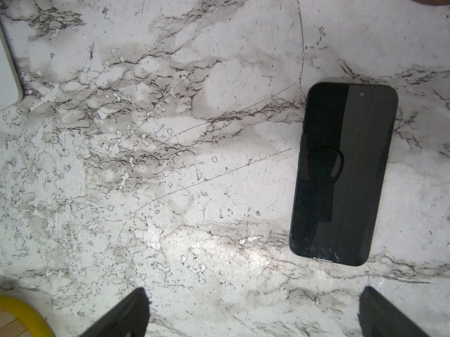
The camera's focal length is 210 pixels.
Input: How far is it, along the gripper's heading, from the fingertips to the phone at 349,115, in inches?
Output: 4.6 inches.
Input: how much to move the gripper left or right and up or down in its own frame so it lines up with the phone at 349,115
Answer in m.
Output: 0.082 metres to the right; 0.052 metres up.
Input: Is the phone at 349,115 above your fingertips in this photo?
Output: Yes.
